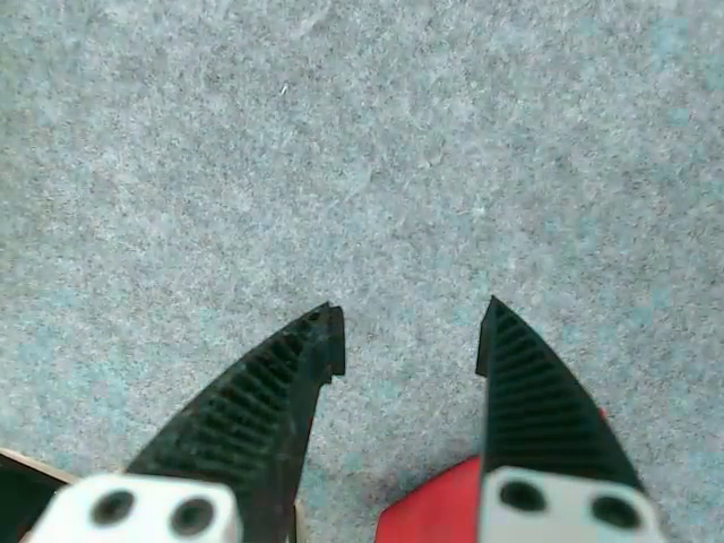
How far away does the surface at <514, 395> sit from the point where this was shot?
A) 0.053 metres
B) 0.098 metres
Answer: B) 0.098 metres
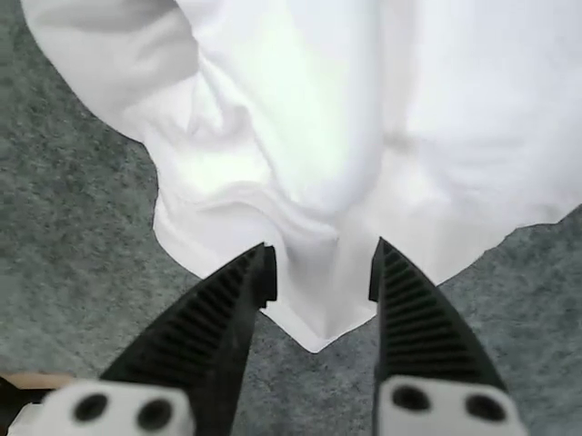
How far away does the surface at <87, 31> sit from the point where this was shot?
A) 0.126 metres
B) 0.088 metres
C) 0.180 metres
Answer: A) 0.126 metres
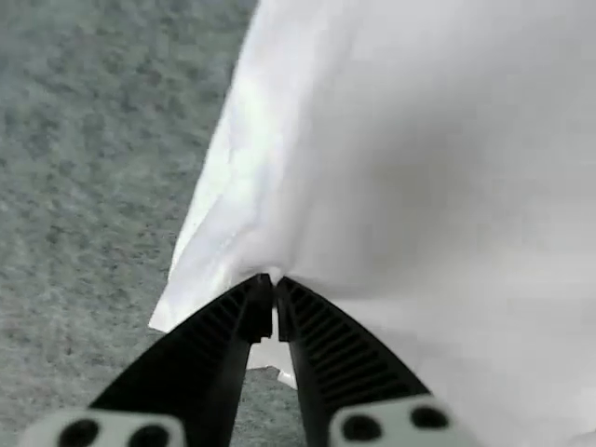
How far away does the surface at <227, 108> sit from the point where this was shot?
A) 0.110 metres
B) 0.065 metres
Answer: A) 0.110 metres
